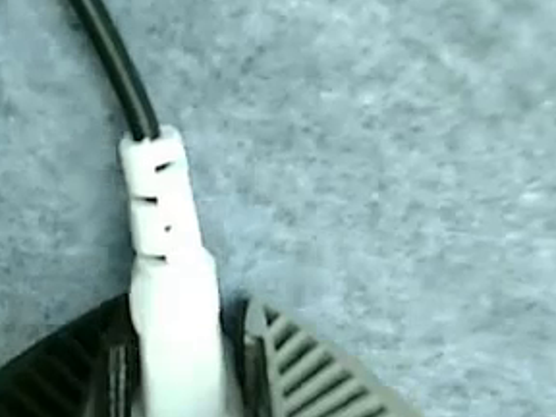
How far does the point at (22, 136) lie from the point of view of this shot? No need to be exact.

approximately 11 centimetres

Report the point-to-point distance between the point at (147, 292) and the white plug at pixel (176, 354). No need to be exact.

approximately 1 centimetre

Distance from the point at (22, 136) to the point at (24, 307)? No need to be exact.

approximately 3 centimetres

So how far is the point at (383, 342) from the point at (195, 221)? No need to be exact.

approximately 4 centimetres

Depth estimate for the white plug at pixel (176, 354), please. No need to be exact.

approximately 12 centimetres

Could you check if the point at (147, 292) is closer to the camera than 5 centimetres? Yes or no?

no

